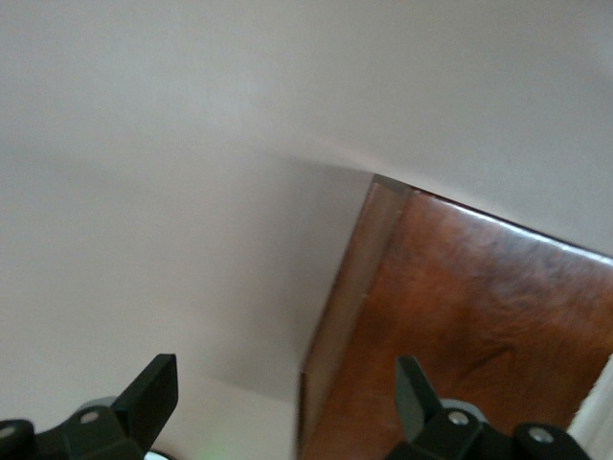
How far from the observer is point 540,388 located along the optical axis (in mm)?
379

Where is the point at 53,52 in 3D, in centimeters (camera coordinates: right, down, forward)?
(-36.6, -25.9, 52.5)

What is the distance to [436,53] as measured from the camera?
0.513 m

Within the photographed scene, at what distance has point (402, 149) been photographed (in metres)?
0.540

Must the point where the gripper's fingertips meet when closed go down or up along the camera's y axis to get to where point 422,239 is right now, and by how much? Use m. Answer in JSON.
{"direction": "up", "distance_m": 0.058}

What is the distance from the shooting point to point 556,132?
1.740 ft

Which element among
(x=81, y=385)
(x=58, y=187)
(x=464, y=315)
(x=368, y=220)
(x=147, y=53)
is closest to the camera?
(x=464, y=315)

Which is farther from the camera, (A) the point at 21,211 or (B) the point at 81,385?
(B) the point at 81,385

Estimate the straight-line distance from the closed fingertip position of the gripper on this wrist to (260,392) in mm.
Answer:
512

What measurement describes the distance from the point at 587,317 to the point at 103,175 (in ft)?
2.102

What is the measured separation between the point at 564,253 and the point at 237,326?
1.508 feet

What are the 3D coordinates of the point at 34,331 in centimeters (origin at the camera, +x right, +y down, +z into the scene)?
(-45.9, 16.2, 61.4)

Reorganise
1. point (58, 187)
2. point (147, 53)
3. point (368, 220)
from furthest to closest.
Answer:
point (58, 187), point (147, 53), point (368, 220)

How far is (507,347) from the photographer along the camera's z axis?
37.0 centimetres

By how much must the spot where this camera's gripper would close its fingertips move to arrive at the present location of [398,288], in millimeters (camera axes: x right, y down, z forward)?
(97, -9, 195)

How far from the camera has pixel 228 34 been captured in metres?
0.515

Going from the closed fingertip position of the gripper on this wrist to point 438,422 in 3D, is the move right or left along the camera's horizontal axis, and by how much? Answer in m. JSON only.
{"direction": "right", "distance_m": 0.047}

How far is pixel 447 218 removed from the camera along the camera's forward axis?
0.345m

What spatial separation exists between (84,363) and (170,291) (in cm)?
20.6

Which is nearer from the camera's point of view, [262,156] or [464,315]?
[464,315]

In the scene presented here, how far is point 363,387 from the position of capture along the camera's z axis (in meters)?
0.383

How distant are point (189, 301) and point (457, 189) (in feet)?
1.479

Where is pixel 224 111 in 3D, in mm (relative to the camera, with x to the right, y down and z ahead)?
(-123, -177, 536)

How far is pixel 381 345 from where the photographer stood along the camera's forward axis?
37.2 cm

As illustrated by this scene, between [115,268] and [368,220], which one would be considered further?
[115,268]

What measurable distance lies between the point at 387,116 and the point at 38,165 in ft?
1.728

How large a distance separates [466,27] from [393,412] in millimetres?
503
